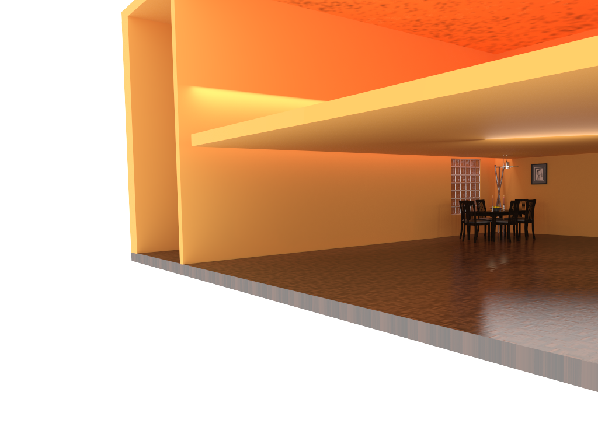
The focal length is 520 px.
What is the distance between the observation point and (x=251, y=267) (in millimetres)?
7257

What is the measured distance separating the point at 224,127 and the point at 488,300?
3.71m

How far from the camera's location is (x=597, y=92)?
376 cm

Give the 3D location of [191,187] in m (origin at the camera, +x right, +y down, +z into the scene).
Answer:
(-1.61, -0.55, 7.75)

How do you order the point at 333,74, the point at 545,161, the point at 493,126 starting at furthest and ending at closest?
1. the point at 545,161
2. the point at 333,74
3. the point at 493,126

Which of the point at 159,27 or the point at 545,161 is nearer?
the point at 159,27

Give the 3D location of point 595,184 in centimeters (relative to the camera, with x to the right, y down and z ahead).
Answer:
(604, -81, 1054)

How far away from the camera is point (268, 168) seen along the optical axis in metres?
8.55

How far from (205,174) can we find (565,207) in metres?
7.79

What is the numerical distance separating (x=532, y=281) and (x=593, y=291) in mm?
692

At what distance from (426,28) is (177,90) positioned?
5343mm

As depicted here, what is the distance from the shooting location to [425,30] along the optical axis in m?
10.3

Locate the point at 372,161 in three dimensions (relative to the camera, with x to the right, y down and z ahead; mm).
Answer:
(1408, -1195, 9947)

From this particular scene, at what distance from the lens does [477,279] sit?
590 cm

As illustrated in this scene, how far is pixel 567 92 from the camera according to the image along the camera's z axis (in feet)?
12.3

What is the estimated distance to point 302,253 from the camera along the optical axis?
28.9 feet

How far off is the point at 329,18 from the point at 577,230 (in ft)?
22.1

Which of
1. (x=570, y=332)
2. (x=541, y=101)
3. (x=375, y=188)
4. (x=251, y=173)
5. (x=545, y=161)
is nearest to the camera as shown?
(x=570, y=332)

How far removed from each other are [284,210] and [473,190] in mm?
5306

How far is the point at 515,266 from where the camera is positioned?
22.5 ft

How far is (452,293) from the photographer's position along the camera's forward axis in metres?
5.13

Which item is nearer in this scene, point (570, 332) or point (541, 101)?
point (570, 332)
